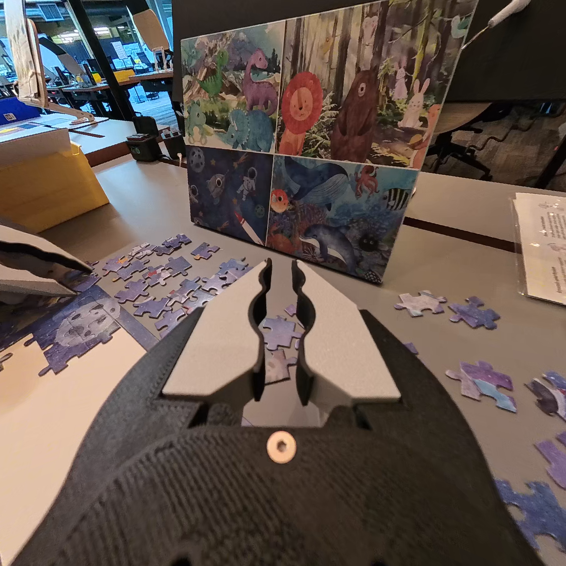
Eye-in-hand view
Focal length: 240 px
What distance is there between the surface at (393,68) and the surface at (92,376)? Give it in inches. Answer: 14.4 in.
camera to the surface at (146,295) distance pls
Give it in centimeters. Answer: 28.1 cm.
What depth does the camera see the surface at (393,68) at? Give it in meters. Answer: 0.189 m.
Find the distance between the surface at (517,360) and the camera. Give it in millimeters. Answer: 185 mm.
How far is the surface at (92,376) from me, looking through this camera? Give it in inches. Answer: 8.5 in.
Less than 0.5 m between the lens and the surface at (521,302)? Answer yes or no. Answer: Yes.
